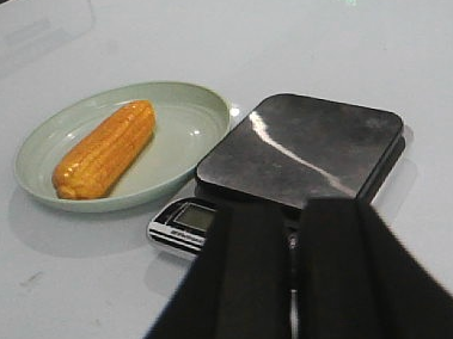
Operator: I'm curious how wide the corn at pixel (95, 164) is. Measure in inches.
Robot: 1.8 inches
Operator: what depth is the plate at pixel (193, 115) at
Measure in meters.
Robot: 0.600 meters
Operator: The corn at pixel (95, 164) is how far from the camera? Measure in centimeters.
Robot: 48.8 centimeters
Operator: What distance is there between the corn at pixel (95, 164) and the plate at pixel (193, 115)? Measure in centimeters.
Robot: 13.3 centimeters
